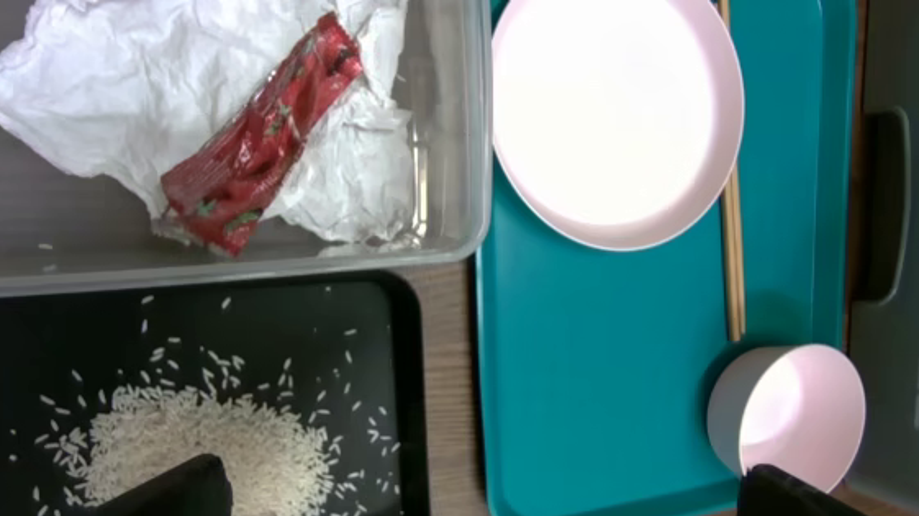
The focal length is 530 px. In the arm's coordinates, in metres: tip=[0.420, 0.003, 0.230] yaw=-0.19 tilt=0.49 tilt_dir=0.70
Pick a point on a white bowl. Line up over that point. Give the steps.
White bowl: at (785, 408)
Going straight down, the gripper lands at: (359, 321)
Offset right in the image ≈ 0.329 m
Offset up in the image ≈ -0.077 m
Image right, in the arm's axes = (cos(yaw), sin(yaw)) = (cos(-0.19), sin(-0.19)) = (0.982, -0.189)
Image up, in the arm's axes = (-sin(yaw), cos(yaw)) = (0.189, 0.982)
Move = offset right * image right + offset up * image up = 0.329 * (0.982, -0.189) + (-0.077) * (0.189, 0.982) = (0.309, -0.138) m
Target = tip + move = (0.420, 0.003) + (0.309, -0.138) = (0.729, -0.135) m
Length of the move = sqrt(0.309^2 + (-0.138)^2) = 0.338 m
Lined up to begin with (within 0.02 m)? 0.338 >= 0.02, so no
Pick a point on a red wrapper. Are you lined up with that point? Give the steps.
Red wrapper: at (220, 187)
Going straight down, the gripper lands at: (359, 321)
Offset right in the image ≈ -0.066 m
Offset up in the image ≈ 0.070 m
Image right, in the arm's axes = (cos(yaw), sin(yaw)) = (cos(-0.19), sin(-0.19)) = (0.982, -0.189)
Image up, in the arm's axes = (-sin(yaw), cos(yaw)) = (0.189, 0.982)
Move = offset right * image right + offset up * image up = -0.066 * (0.982, -0.189) + 0.070 * (0.189, 0.982) = (-0.052, 0.081) m
Target = tip + move = (0.420, 0.003) + (-0.052, 0.081) = (0.368, 0.084) m
Length of the move = sqrt((-0.052)^2 + 0.081^2) = 0.096 m
Lined up (within 0.02 m)? 0.096 >= 0.02, so no
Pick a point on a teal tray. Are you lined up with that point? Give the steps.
Teal tray: at (606, 351)
Going straight down, the gripper lands at: (359, 321)
Offset right in the image ≈ 0.170 m
Offset up in the image ≈ -0.025 m
Image right, in the arm's axes = (cos(yaw), sin(yaw)) = (cos(-0.19), sin(-0.19)) = (0.982, -0.189)
Image up, in the arm's axes = (-sin(yaw), cos(yaw)) = (0.189, 0.982)
Move = offset right * image right + offset up * image up = 0.170 * (0.982, -0.189) + (-0.025) * (0.189, 0.982) = (0.162, -0.057) m
Target = tip + move = (0.420, 0.003) + (0.162, -0.057) = (0.582, -0.054) m
Length of the move = sqrt(0.162^2 + (-0.057)^2) = 0.172 m
Lined up (within 0.02 m)? 0.172 >= 0.02, so no
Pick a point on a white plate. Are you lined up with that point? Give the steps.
White plate: at (618, 82)
Going straight down, the gripper lands at: (359, 321)
Offset right in the image ≈ 0.169 m
Offset up in the image ≈ 0.157 m
Image right, in the arm's axes = (cos(yaw), sin(yaw)) = (cos(-0.19), sin(-0.19)) = (0.982, -0.189)
Image up, in the arm's axes = (-sin(yaw), cos(yaw)) = (0.189, 0.982)
Move = offset right * image right + offset up * image up = 0.169 * (0.982, -0.189) + 0.157 * (0.189, 0.982) = (0.196, 0.122) m
Target = tip + move = (0.420, 0.003) + (0.196, 0.122) = (0.616, 0.125) m
Length of the move = sqrt(0.196^2 + 0.122^2) = 0.231 m
Lined up (within 0.02 m)? 0.231 >= 0.02, so no
